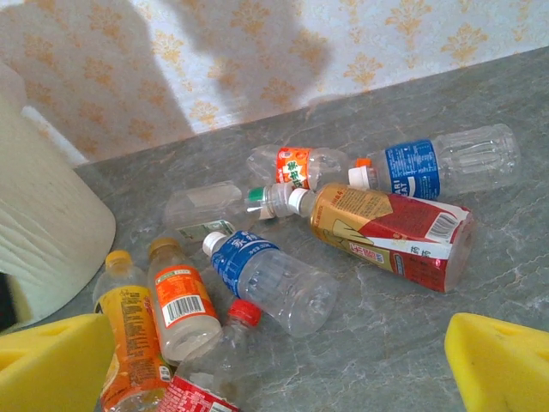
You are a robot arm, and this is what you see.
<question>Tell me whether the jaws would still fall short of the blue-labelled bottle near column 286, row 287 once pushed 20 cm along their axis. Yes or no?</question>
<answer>no</answer>
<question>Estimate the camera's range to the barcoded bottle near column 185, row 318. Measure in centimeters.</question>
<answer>30.3</answer>
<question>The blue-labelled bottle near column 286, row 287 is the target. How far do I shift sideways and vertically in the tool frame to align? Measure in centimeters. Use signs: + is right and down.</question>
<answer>[+0.7, +11.8]</answer>
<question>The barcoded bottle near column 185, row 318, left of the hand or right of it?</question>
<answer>left</answer>
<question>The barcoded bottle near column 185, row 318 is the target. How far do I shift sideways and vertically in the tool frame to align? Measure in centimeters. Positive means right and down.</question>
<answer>[-8.4, +15.4]</answer>
